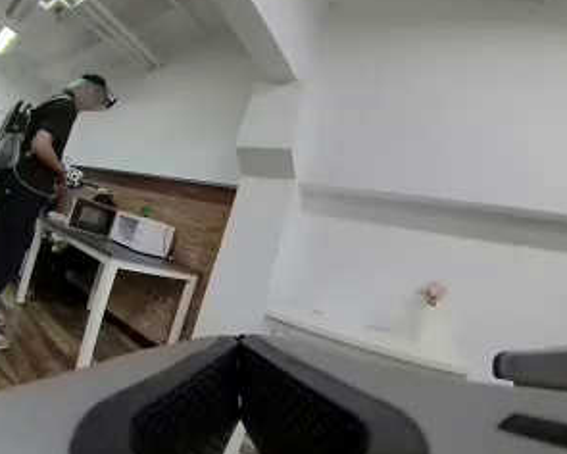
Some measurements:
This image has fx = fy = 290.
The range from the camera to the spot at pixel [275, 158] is 1.79 m.
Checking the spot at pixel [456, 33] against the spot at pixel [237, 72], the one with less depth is the spot at pixel [456, 33].
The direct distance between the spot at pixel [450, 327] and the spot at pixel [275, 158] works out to 1.38 m.
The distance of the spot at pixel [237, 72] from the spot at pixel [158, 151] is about 1.07 m.
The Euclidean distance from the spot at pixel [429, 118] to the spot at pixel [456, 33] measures 0.76 m.
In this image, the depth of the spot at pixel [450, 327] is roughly 1.45 m.
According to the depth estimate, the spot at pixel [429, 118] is 1.62 m from the camera.
